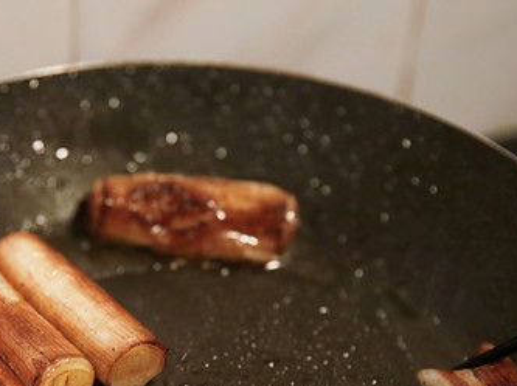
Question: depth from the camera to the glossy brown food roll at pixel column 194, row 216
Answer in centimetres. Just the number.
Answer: 42.5

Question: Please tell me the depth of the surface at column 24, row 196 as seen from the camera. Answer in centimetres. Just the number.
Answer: 43.6

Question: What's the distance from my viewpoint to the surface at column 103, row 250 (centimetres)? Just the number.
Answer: 43.3

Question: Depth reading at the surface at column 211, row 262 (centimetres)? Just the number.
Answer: 43.2

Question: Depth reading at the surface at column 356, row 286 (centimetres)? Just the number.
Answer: 42.9

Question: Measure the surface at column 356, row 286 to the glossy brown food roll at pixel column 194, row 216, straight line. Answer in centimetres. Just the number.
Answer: 5.3

